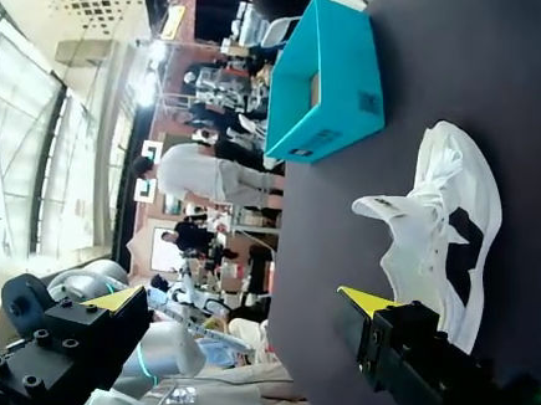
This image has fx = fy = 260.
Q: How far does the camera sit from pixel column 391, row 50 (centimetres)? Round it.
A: 41 centimetres
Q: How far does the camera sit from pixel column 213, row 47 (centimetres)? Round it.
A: 550 centimetres
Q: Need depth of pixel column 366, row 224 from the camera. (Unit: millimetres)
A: 482 millimetres
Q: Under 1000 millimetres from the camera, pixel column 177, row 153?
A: Nope
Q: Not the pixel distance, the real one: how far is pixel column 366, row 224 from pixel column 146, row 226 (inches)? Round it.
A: 263 inches
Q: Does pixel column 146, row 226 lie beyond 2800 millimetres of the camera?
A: Yep
